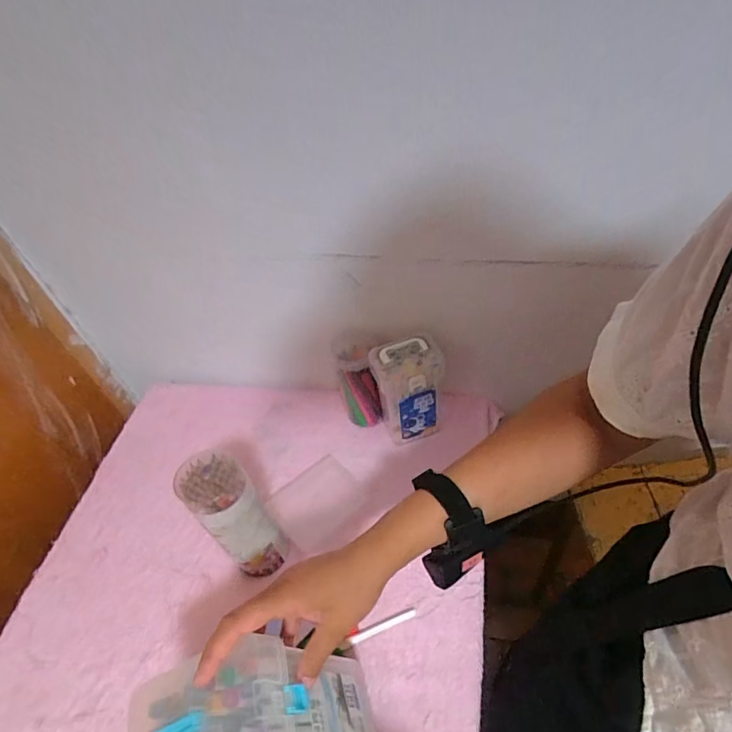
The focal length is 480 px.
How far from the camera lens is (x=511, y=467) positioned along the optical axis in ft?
1.339

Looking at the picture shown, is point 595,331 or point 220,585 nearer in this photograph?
point 220,585

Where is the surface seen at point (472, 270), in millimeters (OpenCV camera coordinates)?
(137, -115, 615)

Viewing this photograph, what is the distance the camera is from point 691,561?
1.047 feet

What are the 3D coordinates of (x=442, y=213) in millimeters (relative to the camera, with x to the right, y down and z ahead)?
(93, -173, 587)

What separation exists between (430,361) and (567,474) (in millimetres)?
262

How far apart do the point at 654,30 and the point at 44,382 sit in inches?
34.29

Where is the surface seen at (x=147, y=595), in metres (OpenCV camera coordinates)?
(-0.275, 0.296, 0.611)

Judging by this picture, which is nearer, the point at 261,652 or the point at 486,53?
the point at 261,652

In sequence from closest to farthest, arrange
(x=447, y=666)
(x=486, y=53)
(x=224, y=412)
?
(x=486, y=53) < (x=447, y=666) < (x=224, y=412)

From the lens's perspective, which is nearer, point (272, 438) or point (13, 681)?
point (13, 681)

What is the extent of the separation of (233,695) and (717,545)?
0.379m

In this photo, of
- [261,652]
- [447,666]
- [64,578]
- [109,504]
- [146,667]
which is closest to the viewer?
[261,652]

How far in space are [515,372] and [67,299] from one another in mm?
718

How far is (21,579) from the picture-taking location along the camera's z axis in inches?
28.88

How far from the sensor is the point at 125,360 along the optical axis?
0.931m

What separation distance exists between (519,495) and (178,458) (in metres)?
0.537

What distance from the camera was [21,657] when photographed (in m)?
0.573

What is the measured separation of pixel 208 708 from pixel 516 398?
0.607 meters

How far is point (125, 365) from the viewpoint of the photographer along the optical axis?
941 millimetres

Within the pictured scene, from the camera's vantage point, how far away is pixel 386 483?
26.06 inches

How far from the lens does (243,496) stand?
48.7 centimetres

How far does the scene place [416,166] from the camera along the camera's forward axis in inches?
22.22
